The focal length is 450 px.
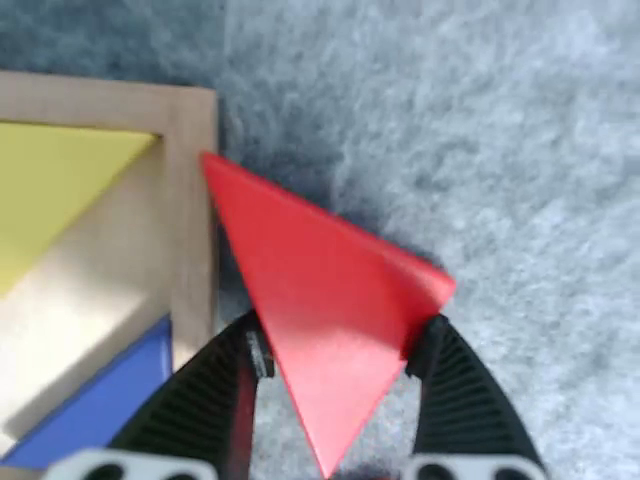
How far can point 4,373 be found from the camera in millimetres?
125

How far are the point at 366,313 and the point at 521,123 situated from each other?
0.06 m

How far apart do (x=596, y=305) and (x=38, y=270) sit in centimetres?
14.6

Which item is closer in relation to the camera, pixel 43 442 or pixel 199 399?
pixel 199 399

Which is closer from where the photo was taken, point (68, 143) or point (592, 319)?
point (68, 143)

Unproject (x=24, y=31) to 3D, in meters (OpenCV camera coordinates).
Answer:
(-0.069, -0.047, 0.101)

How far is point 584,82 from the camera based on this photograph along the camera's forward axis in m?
0.10

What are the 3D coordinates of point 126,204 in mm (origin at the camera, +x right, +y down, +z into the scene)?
(-50, -9, 110)

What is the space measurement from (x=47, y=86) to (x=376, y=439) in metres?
0.12

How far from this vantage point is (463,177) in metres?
0.11

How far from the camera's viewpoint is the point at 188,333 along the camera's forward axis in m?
0.11

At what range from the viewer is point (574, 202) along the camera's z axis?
0.11 m

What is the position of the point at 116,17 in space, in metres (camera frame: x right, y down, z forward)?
(-0.048, -0.049, 0.100)

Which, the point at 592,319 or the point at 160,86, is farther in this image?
the point at 592,319

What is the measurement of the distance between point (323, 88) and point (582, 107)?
2.39 inches

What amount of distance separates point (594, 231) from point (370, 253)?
5.9 centimetres

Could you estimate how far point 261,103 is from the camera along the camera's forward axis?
4.15 inches

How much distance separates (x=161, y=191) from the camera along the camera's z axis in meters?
0.11

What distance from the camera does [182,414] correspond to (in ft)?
0.28

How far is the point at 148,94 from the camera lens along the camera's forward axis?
9.6cm
